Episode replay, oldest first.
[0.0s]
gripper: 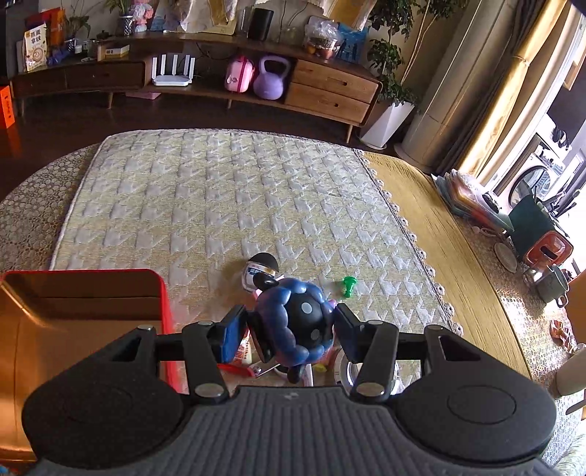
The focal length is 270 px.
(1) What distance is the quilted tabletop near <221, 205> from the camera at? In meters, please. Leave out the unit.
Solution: 0.360
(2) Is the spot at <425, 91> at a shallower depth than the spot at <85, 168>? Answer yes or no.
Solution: No.
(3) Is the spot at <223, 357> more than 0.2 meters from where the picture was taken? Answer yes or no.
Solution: No.
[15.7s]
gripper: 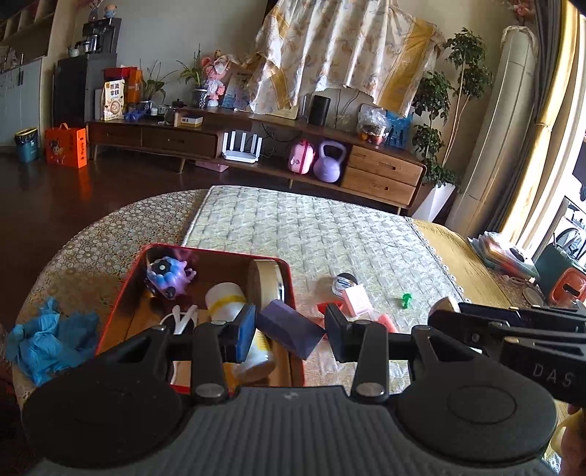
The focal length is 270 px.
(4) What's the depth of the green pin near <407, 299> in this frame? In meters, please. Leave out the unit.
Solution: 0.406
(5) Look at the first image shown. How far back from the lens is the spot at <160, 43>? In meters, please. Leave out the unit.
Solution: 1.139
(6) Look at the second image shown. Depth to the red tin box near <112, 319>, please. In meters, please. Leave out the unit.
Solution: 0.210
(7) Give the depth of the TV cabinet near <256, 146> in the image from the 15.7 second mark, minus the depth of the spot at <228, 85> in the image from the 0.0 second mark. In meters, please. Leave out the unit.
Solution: 0.458
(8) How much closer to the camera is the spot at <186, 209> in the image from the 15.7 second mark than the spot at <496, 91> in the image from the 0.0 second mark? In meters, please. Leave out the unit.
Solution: 0.559
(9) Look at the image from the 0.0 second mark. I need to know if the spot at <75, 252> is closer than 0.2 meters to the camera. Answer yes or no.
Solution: No.
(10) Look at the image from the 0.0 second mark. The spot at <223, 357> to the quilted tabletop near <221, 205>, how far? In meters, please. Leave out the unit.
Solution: 0.289
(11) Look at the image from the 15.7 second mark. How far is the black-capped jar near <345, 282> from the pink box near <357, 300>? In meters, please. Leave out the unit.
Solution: 0.038
